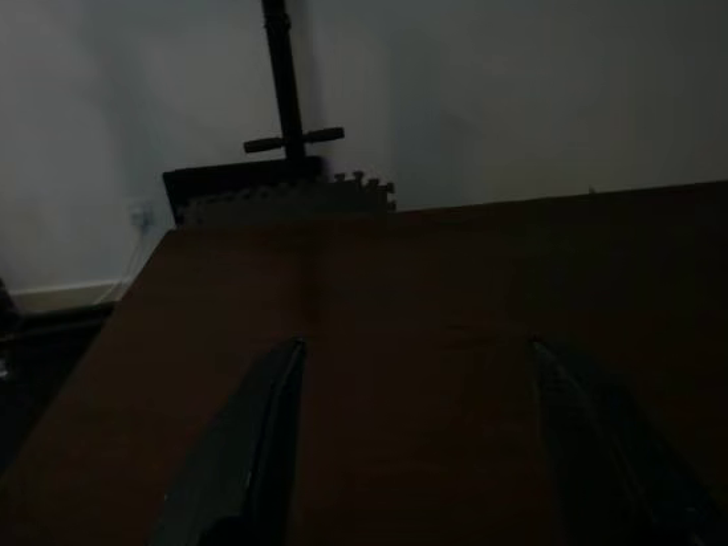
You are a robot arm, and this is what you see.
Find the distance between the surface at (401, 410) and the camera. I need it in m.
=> Estimated at 0.331 m.
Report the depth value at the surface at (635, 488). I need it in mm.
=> Depth: 70 mm.
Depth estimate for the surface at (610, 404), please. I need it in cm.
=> Maybe 8.2 cm.
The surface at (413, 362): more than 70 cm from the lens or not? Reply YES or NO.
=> NO
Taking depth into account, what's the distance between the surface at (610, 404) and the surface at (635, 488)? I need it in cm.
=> Straight line: 1.5 cm.
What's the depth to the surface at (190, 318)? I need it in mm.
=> Close to 448 mm.
